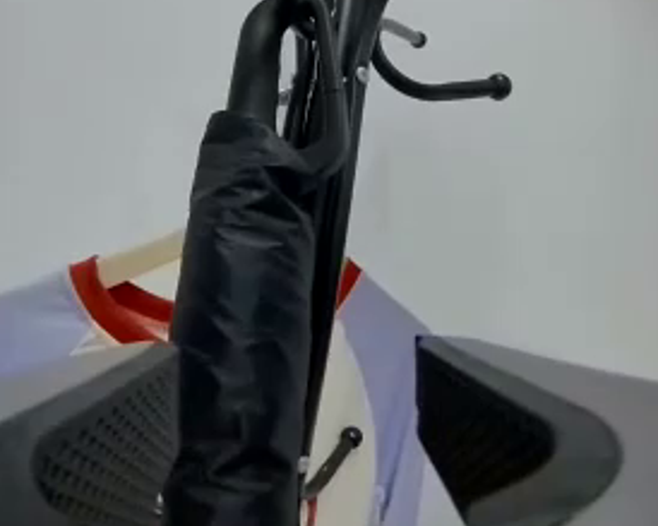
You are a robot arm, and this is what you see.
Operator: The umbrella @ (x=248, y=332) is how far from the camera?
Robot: Close to 0.153 meters.
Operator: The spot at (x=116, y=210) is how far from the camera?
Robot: Close to 0.487 meters.
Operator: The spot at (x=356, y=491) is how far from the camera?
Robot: Close to 0.377 meters.
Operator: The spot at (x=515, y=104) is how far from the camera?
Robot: Close to 0.619 meters.
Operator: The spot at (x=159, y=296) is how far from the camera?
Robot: Close to 0.249 meters.
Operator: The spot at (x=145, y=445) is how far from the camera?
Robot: Close to 0.081 meters.
